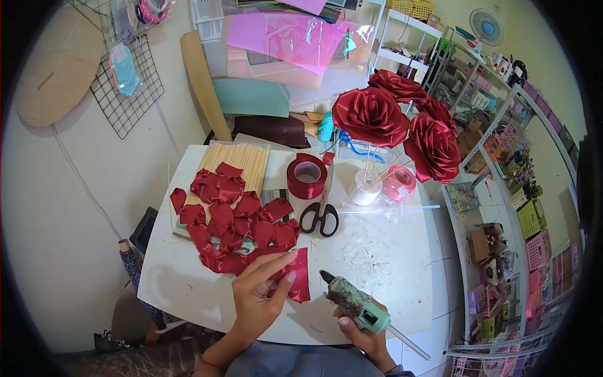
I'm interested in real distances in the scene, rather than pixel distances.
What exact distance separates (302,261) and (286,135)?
1260 millimetres

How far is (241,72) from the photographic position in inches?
37.49

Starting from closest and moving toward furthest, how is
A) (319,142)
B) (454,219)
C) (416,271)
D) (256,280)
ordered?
(256,280)
(416,271)
(454,219)
(319,142)

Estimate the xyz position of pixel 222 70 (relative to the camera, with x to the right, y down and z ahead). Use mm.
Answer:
(-442, -679, 946)

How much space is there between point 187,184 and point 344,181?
349mm

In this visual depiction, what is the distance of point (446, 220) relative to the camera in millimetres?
1023

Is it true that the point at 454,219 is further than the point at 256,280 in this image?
Yes

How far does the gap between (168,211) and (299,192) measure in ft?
0.94

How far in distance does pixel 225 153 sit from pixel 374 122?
32.8 cm

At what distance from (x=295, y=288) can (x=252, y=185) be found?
0.22 meters

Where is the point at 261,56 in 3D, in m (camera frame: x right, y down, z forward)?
(-0.191, -0.679, 0.857)

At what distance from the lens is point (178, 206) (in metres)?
0.34

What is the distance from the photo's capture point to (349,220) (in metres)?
0.37

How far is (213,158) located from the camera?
0.40 metres

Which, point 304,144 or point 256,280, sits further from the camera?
point 304,144

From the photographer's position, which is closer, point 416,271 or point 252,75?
point 416,271

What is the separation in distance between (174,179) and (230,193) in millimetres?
165

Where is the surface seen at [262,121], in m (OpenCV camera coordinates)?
(-0.257, -0.467, 1.383)

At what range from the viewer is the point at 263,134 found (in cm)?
134.9

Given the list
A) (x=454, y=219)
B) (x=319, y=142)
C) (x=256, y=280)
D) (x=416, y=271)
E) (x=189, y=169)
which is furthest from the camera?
(x=319, y=142)

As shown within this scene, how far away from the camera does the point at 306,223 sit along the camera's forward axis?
352mm

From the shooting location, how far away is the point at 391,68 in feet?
3.32

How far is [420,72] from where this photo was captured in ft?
2.68
